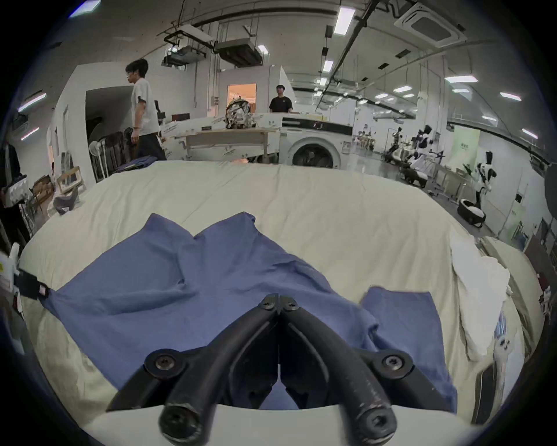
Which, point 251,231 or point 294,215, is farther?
point 294,215

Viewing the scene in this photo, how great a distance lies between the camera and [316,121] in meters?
1.094

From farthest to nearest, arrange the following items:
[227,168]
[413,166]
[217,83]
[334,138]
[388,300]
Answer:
1. [217,83]
2. [413,166]
3. [334,138]
4. [227,168]
5. [388,300]

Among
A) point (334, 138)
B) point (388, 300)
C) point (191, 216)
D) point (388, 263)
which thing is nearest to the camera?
point (388, 300)

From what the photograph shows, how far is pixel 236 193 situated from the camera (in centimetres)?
48.6

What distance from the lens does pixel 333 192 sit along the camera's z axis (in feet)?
1.732

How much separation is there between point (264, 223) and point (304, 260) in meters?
0.144

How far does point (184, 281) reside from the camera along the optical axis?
0.225m

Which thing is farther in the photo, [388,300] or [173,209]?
[173,209]

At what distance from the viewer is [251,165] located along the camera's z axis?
2.511 ft

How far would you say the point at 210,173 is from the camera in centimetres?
64.9

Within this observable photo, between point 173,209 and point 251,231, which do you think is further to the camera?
point 173,209

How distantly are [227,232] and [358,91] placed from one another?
807.6 cm

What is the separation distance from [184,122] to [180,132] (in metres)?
0.139

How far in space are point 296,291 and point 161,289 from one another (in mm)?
210

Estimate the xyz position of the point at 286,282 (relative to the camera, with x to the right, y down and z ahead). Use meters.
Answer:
(0.011, 0.087, 0.231)

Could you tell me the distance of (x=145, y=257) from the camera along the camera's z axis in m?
0.246

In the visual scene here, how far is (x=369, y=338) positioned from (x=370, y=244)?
0.208m

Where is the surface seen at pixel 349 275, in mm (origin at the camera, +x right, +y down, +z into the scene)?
(120, 88, 255)

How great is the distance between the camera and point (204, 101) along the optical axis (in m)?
4.345

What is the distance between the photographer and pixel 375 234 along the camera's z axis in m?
0.347

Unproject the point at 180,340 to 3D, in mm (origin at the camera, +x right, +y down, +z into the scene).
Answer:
(-123, 148, 149)

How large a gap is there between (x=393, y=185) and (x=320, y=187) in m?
0.453
